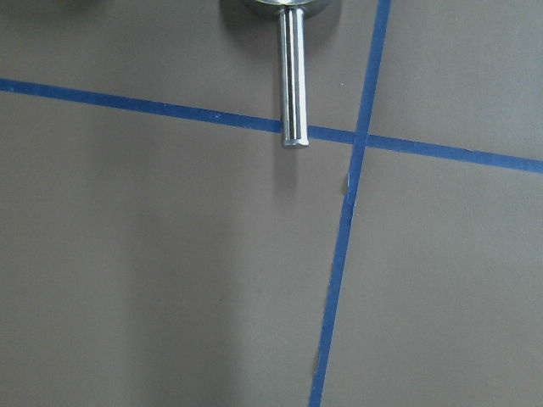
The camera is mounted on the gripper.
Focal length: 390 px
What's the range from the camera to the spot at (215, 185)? I'd estimate 329 millimeters.
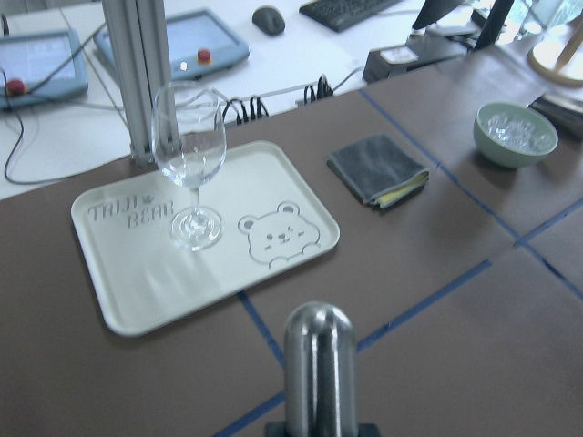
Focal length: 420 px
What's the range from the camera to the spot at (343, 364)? I'd estimate 119 millimeters.
